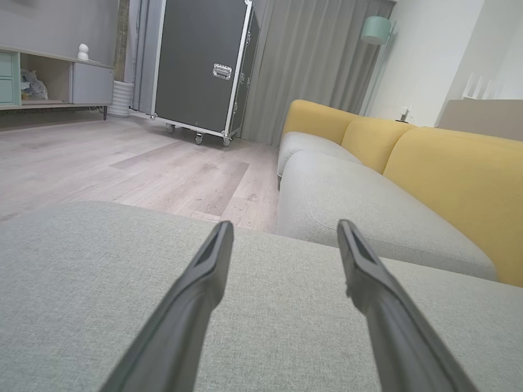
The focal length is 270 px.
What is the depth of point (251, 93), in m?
3.452
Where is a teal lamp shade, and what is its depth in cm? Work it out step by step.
Pixel: (376, 29)
Edges: (362, 27), (390, 33)
Size in pixels = sqrt((390 - 362)**2 + (33 - 27)**2) = 29 px
True size ~ 29.9 cm
Distance from the camera = focal length * true size / size in pixels = 270 * 29.9 / 29 = 278.4 cm
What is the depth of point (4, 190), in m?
0.998
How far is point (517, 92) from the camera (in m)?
1.464
